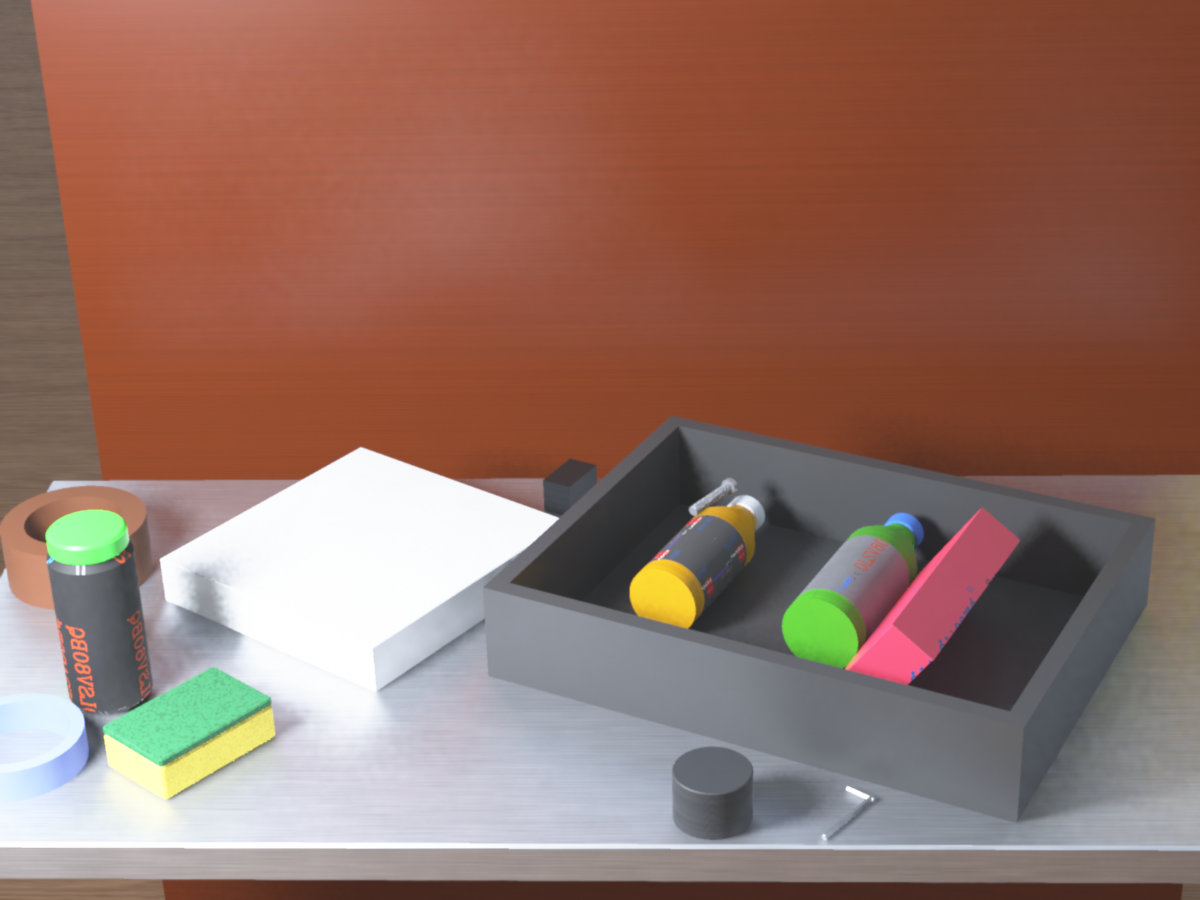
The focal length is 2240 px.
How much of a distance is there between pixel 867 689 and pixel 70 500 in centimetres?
68.9

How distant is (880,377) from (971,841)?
67.0 centimetres

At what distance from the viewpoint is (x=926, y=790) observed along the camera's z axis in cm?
147.9

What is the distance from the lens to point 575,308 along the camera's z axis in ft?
6.59

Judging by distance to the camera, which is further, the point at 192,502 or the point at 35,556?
the point at 192,502

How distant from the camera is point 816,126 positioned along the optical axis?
1.92 m

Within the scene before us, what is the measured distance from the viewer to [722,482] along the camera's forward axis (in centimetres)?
175.3

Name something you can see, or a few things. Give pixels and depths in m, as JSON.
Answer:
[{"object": "box", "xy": [355, 565], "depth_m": 1.698}, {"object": "hex key", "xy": [853, 812], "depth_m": 1.464}]

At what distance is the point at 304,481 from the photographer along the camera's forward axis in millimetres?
1820

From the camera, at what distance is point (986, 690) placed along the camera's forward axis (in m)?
1.59

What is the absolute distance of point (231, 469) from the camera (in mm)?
2101

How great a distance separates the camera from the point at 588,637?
1.56m

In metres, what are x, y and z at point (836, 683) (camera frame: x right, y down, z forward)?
(0.156, 0.154, 1.477)

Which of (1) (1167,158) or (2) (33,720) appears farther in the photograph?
(1) (1167,158)

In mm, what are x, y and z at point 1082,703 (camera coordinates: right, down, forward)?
(336, 177, 1557)

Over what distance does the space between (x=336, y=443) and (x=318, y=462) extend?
27 mm

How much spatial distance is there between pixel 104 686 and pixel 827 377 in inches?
29.66

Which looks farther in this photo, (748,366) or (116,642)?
(748,366)
